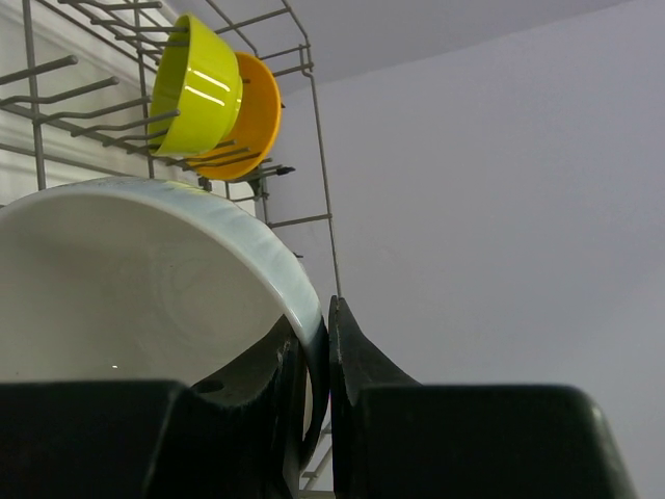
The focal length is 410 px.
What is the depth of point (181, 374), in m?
0.167
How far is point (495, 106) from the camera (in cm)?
65.1
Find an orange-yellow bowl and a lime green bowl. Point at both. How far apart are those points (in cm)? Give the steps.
Orange-yellow bowl: at (255, 130), depth: about 38.7 cm
Lime green bowl: at (197, 82), depth: about 29.8 cm
Difference in the image plane: about 2.7 cm
Depth difference = 38.7 - 29.8 = 8.9 cm
Straight-line distance = sqrt(difference in the image plane^2 + depth difference^2) = sqrt(2.7^2 + 8.9^2) = 9.3 cm
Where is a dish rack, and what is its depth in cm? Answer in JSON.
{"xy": [135, 33], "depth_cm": 39.0}
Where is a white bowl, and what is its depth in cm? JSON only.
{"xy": [135, 278], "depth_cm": 15.5}
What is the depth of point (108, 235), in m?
0.137
